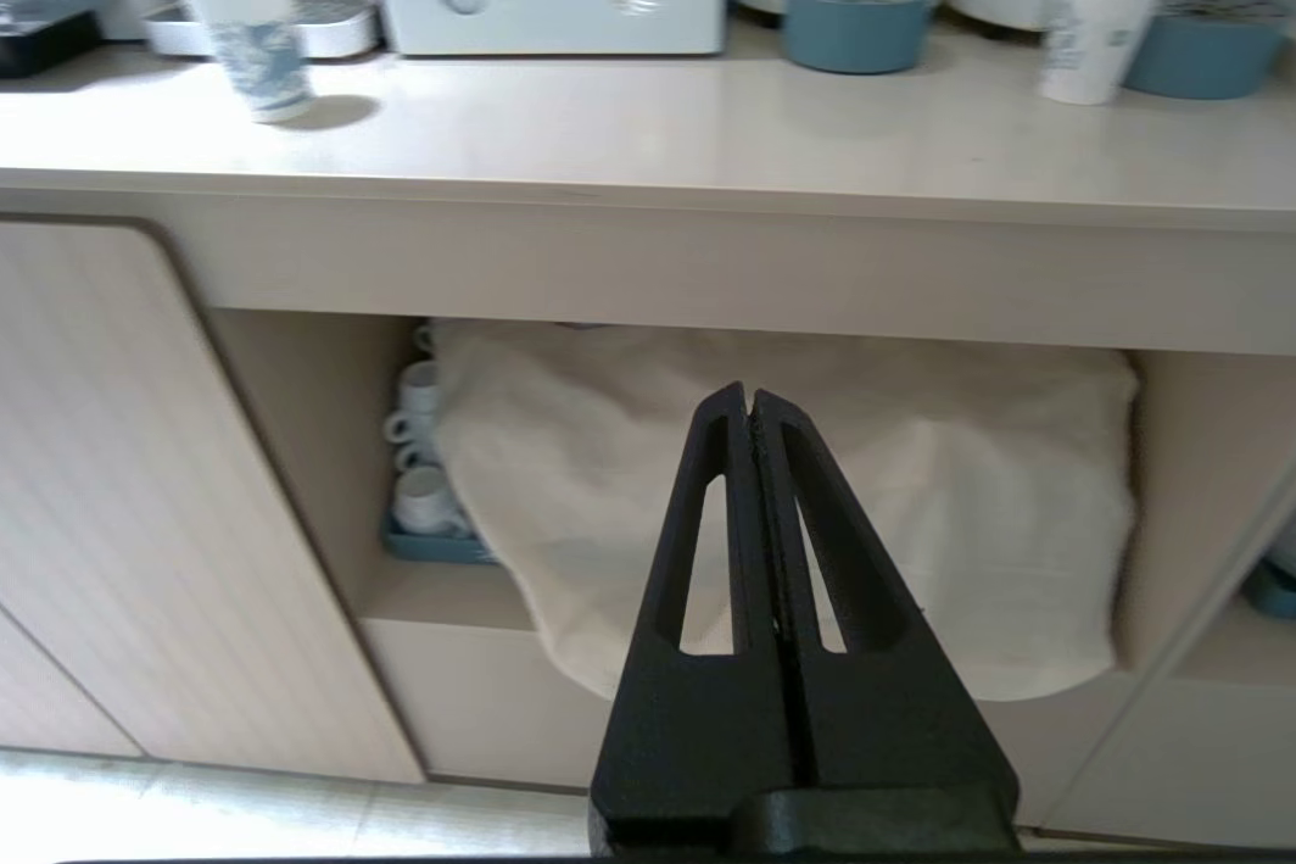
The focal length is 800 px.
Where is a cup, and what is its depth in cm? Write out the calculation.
Position in the image: (1088, 48)
Edges: (1044, 42), (1134, 55)
Span in the image = sqrt((1134 - 1044)**2 + (55 - 42)**2) = 91 px
Physical span ~ 6.2 cm
Depth = focal length * physical span / span in the image = 800 * 6.2 / 91 = 54.5 cm
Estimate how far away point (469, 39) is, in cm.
66.0
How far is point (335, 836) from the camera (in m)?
1.054
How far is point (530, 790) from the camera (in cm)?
108.6
